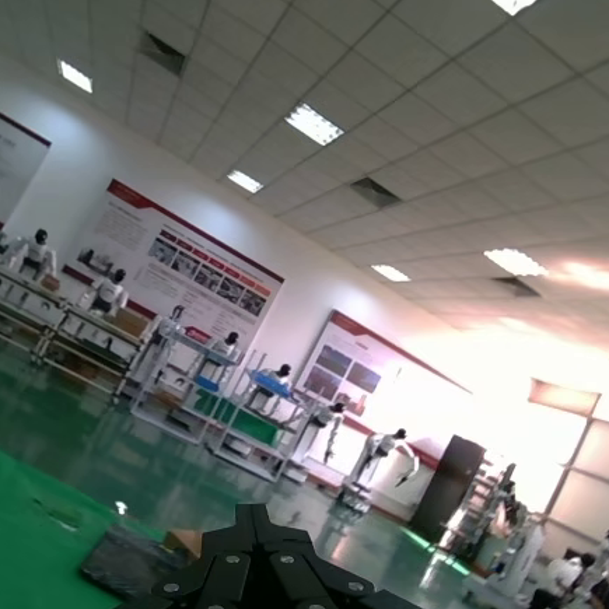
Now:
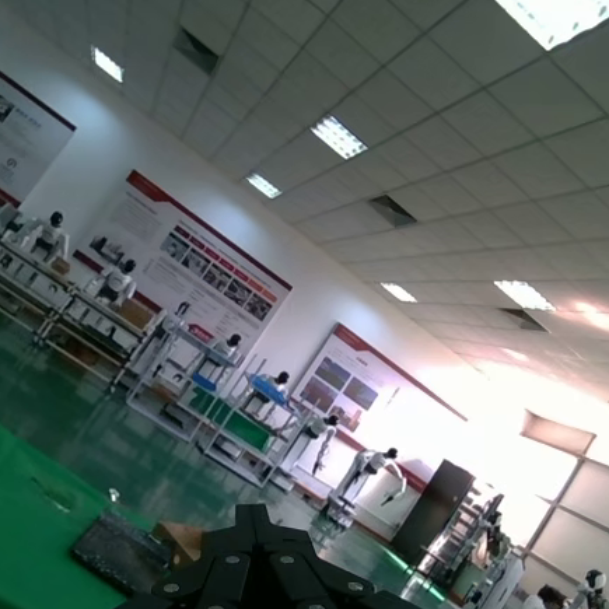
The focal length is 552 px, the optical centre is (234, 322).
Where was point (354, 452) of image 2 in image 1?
[364, 437]
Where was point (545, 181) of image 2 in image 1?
[524, 146]
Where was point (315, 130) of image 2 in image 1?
[290, 120]
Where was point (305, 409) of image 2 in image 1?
[310, 399]
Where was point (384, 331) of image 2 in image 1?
[380, 313]
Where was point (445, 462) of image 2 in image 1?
[455, 437]
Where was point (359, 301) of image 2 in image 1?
[352, 286]
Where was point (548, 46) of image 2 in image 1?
[512, 11]
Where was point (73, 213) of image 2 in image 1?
[57, 229]
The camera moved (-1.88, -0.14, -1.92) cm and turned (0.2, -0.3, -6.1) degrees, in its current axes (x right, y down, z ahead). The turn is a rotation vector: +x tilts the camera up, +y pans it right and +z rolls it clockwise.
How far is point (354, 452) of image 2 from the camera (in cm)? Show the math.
In image 1: (364, 437)
Lens distortion: small
With the camera's turn undone = (364, 437) rotated by (-0.2, 0.3, 6.1) degrees = (354, 452)
Parallax in x = 354 - 354 = 0 px, too small to triangulate
Depth by eye ≈ 812.9 cm
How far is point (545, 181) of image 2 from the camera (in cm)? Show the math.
In image 1: (524, 146)
Lens distortion: small
With the camera's turn undone = (524, 146) rotated by (-0.2, 0.3, 6.1) degrees = (544, 180)
Parallax in x = 544 - 545 = -1 px, too small to triangulate
Depth by eye ≈ 418.8 cm
